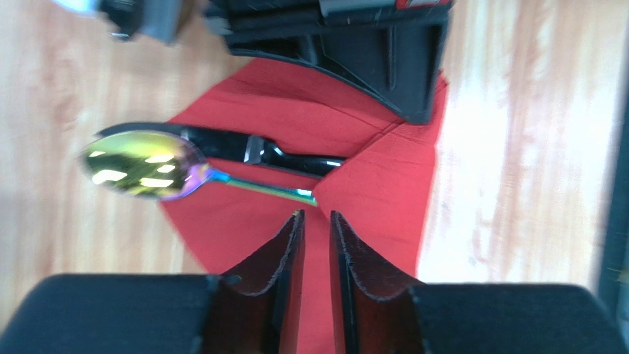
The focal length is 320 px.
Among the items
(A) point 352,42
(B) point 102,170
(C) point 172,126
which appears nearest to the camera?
(A) point 352,42

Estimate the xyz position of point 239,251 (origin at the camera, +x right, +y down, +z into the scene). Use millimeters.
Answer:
(-53, 47, 210)

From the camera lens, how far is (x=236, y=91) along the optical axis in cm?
20.6

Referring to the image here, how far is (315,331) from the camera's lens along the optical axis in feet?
0.694

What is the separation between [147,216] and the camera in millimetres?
213

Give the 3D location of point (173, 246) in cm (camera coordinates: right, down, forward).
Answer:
(-9.7, 4.5, 21.3)

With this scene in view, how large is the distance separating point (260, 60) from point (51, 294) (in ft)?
0.635

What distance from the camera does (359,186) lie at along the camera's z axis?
20.7 cm

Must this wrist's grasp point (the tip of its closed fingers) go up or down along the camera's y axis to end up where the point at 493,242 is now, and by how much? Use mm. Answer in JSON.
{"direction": "down", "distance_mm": 22}

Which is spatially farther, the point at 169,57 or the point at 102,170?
the point at 169,57

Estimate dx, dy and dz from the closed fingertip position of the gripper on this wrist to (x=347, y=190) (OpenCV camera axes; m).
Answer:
(0.019, -0.013, 0.057)

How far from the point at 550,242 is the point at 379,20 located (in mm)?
184

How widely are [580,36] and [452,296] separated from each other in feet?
0.823

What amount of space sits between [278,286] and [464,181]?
0.578 feet

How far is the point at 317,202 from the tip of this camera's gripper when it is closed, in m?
0.058

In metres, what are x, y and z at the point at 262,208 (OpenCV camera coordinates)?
(-0.037, 0.019, 0.209)

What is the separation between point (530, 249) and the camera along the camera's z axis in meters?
0.208

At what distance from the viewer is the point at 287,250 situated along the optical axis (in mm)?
96

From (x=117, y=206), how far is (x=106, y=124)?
55 mm

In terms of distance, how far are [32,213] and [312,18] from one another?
22.8cm

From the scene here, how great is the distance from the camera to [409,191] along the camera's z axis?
0.676 feet

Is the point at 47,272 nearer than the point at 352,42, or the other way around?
the point at 352,42

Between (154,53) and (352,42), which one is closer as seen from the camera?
(352,42)

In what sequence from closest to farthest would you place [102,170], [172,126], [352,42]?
[352,42] < [102,170] < [172,126]

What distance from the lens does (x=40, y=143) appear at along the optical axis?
0.698 feet

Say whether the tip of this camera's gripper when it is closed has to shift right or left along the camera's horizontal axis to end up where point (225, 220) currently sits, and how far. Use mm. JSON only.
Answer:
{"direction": "left", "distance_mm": 60}

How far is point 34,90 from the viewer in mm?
211
